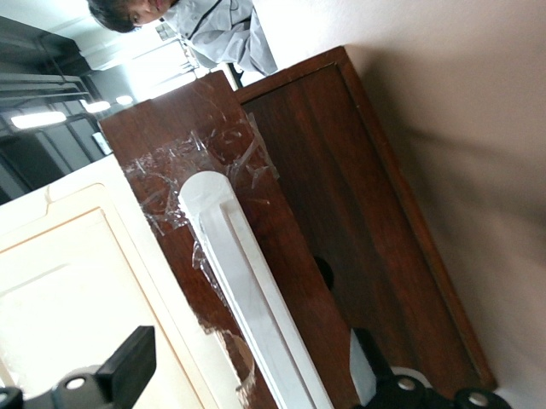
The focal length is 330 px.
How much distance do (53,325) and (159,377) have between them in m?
0.101

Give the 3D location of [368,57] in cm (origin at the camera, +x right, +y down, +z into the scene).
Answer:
(7.6, -12.5, 27.1)

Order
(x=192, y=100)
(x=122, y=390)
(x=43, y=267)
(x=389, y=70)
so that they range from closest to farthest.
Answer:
(x=122, y=390) → (x=192, y=100) → (x=389, y=70) → (x=43, y=267)

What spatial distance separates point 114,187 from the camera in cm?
27.3

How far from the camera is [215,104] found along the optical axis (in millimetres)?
216

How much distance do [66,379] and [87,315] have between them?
20.9 centimetres

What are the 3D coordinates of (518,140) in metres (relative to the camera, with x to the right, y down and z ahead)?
(0.122, -0.035, 0.165)

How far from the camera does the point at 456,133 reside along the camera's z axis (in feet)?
0.682

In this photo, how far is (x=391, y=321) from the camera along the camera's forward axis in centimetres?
30.6

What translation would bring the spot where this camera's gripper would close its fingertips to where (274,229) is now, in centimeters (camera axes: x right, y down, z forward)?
(1.1, -3.9, 5.8)

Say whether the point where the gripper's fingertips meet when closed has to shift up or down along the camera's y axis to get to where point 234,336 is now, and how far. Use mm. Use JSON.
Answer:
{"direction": "down", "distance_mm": 32}

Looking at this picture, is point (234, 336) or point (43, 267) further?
point (43, 267)

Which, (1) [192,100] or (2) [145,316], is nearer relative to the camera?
(1) [192,100]

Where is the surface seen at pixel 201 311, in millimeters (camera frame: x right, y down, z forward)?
(-48, 67, 217)

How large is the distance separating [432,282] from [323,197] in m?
0.132

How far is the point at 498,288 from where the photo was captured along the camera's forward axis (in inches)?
9.53

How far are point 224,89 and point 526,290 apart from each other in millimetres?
235

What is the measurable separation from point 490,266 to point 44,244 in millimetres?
349

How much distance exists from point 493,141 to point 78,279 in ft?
1.043

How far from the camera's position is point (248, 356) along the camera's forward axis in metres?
0.221

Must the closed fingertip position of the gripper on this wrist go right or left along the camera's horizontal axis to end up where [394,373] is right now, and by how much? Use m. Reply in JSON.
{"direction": "right", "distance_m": 0.054}

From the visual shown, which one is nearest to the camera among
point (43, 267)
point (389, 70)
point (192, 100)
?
point (192, 100)

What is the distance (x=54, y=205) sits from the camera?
26.6cm

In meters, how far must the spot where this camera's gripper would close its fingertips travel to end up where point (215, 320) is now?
0.065

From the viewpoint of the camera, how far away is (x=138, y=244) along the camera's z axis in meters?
0.280

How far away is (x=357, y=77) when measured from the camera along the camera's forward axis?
0.287 m

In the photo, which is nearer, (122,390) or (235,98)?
(122,390)
